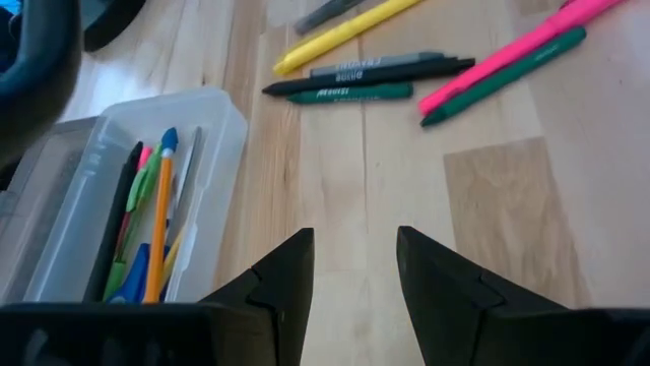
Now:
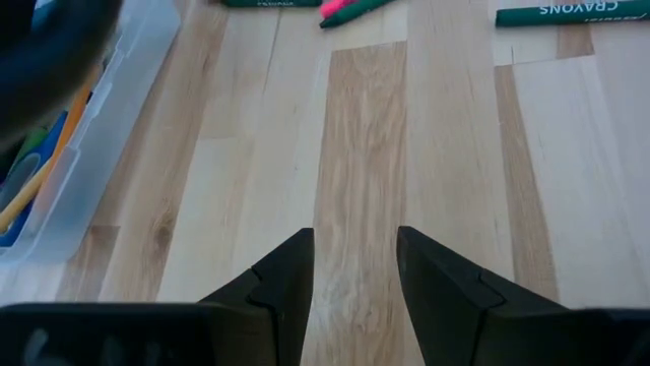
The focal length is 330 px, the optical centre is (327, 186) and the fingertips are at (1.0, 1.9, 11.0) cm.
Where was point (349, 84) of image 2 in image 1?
[479, 200]
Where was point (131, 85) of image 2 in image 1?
[213, 216]
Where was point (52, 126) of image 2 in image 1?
[133, 259]
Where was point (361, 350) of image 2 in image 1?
out of view
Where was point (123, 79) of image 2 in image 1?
[205, 214]
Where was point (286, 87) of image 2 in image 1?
[395, 205]
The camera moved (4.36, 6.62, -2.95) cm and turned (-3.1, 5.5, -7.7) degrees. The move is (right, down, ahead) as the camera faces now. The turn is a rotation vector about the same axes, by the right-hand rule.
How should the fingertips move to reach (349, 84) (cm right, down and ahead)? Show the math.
Match in image 1: (479, 200)
Lens distortion: small
Corrected for the turn = (479, 200) rotated by (3.1, -5.5, 7.7) degrees = (440, 199)
Parallax in y = 199 - 84 = 115 px
Pixels from centre = 199 - 186 = 13 px
Depth = (focal length · move down - pixels from centre · move ahead) / parallax = (330 · 6.62 - 13 · (-2.95)) / 115 = (2184.6 - (-38.35)) / 115 = 2222.95 / 115 = 19.3 cm
Right of the camera = (x - centre x) · depth / focal length = (349 - 327) · 19.3 / 330 = 1.3 cm
Down from the camera = (y - centre y) · depth / focal length = (84 - 186) · 19.3 / 330 = -6.0 cm
Offset = (right, down, depth) - fingertips = (1.3, -6.0, 19.3) - (1.0, 1.9, 11.0) = (0.3, -7.9, 8.3) cm
Between the fingers? no
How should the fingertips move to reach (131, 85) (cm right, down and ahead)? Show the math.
Match in image 1: (213, 216)
Lens distortion: small
Corrected for the turn = (213, 216) rotated by (3.1, -5.5, 7.7) degrees = (175, 181)
Parallax in y = 181 - 85 = 96 px
Pixels from centre = 181 - 186 = -5 px
Depth = (focal length · move down - pixels from centre · move ahead) / parallax = (330 · 6.62 - (-5) · (-2.95)) / 96 = (2184.6 - 14.75) / 96 = 2169.85 / 96 = 22.6 cm
Right of the camera ≈ -13.6 cm
Down from the camera ≈ -6.9 cm
Offset = (right, down, depth) - fingertips = (-13.6, -6.9, 22.6) - (1.0, 1.9, 11.0) = (-14.6, -8.8, 11.6) cm
Between the fingers? no
